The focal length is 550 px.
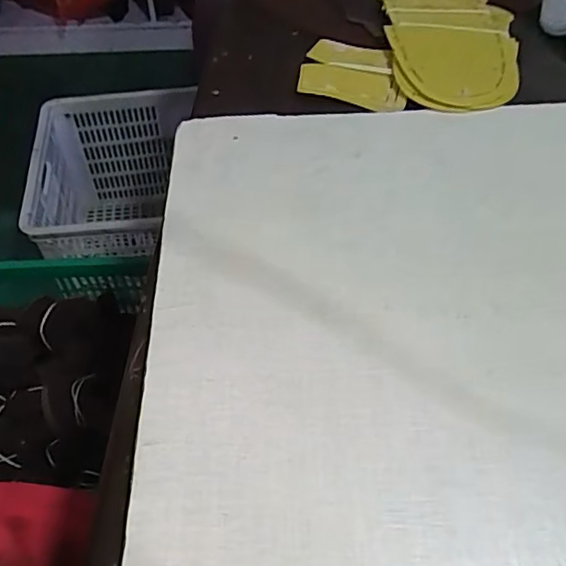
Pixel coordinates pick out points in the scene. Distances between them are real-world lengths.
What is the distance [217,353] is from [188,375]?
0.062 feet

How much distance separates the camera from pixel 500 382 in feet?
0.91

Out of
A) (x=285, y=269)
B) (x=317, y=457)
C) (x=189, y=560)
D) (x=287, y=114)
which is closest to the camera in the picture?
(x=189, y=560)

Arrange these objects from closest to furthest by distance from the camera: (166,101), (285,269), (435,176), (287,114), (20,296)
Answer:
(285,269) < (435,176) < (287,114) < (20,296) < (166,101)

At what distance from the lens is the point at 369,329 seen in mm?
293

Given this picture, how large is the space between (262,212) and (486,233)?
0.14m

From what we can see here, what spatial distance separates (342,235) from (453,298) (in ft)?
0.24

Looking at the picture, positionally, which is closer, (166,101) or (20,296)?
(20,296)

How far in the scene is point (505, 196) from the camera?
364 mm

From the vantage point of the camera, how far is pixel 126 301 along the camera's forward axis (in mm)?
1016

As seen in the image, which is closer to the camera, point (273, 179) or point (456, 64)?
point (273, 179)

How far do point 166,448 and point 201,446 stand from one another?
1.6cm

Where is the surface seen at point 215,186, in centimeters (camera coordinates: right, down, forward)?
(-4.5, -6.4, 37.0)

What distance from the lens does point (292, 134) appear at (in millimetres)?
406

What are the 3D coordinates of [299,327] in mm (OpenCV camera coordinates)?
(9, 24, 294)

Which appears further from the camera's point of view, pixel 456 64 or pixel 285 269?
pixel 456 64

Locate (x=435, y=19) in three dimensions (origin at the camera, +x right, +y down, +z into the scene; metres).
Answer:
(0.130, -0.226, 0.498)

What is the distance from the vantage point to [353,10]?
549 millimetres

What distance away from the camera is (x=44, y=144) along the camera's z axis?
119.0 centimetres

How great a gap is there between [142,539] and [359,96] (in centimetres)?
34.5

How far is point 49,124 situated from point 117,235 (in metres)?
0.41

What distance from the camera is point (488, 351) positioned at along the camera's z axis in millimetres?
288

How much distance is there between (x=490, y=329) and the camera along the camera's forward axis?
29.7cm
